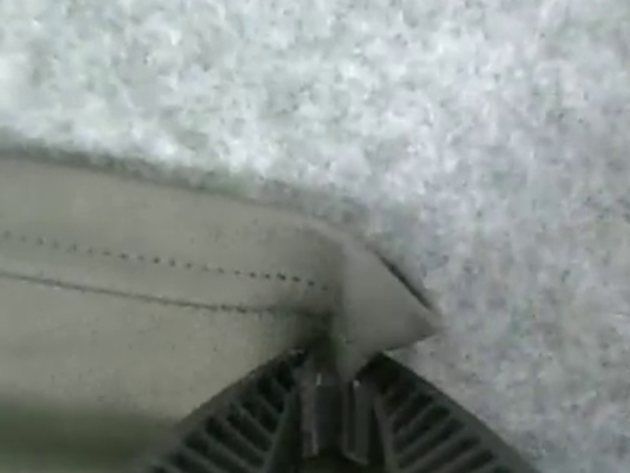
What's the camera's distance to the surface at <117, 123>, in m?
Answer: That's 0.126 m.
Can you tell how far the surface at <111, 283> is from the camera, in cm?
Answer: 12.3 cm, roughly.
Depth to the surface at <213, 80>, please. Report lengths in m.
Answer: Roughly 0.125 m.
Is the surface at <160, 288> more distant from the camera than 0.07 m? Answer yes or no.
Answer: Yes.
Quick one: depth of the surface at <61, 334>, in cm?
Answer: Roughly 12.5 cm.
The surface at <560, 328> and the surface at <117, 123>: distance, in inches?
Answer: The distance is about 3.4 in.
